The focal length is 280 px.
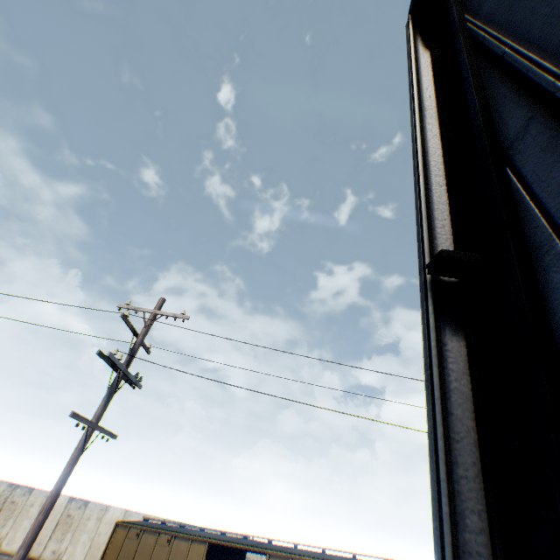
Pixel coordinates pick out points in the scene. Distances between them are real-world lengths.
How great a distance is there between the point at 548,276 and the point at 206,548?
14.4 metres

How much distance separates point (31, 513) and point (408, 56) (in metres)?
27.4

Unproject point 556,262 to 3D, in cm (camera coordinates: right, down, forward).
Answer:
(160, -10, 161)

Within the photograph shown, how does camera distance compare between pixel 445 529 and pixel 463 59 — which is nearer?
pixel 445 529

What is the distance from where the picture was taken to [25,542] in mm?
5441

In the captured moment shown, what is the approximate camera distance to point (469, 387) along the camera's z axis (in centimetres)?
200

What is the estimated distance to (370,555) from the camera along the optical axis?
9852 millimetres

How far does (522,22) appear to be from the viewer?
7.44 ft

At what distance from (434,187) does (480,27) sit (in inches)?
70.2

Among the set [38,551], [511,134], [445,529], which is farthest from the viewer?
[38,551]

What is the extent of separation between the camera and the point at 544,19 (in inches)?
79.7

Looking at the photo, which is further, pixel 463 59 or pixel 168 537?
pixel 168 537

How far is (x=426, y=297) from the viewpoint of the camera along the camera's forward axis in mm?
2340

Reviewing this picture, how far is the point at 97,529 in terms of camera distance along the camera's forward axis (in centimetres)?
1653

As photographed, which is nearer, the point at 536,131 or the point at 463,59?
the point at 536,131

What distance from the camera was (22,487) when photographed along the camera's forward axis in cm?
1761

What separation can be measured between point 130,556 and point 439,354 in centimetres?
1616

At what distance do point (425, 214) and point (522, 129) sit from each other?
0.89 metres

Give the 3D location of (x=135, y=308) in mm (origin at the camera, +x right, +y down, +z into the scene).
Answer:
(-4610, 905, 8914)

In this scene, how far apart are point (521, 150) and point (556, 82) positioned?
1.33 ft

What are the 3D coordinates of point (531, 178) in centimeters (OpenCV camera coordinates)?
(171, -69, 191)

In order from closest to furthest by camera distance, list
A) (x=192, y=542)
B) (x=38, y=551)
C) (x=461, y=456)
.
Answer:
1. (x=461, y=456)
2. (x=192, y=542)
3. (x=38, y=551)

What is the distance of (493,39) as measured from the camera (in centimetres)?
265
